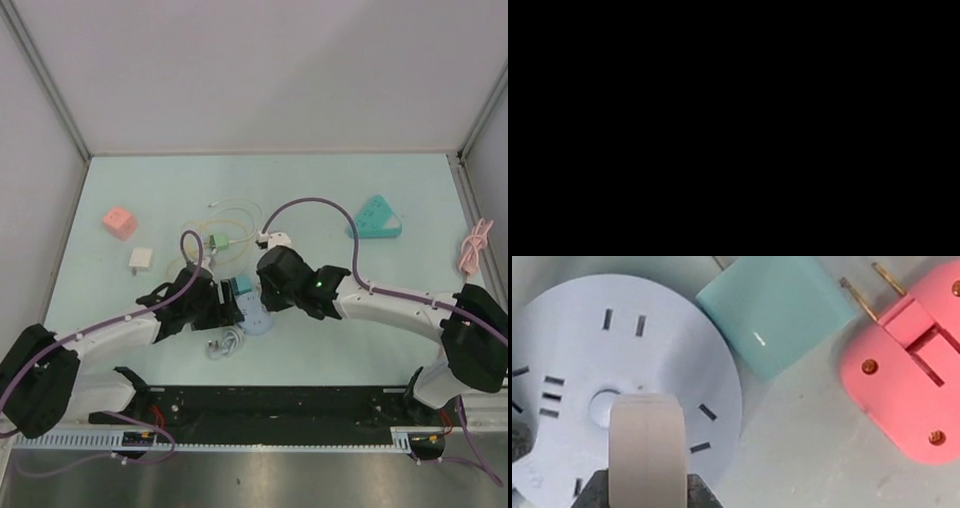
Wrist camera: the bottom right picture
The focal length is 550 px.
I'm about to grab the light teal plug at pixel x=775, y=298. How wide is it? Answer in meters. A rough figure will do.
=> 0.04 meters or so.
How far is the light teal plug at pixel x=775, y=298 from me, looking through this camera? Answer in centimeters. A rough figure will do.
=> Roughly 19 centimeters from the viewpoint.
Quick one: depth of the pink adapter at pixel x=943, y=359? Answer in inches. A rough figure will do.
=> About 8 inches from the camera.
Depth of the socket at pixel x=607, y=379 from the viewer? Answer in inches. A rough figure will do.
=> Close to 8 inches.
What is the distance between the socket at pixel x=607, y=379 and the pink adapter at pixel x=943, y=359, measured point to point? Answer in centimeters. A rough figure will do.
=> Roughly 12 centimeters.
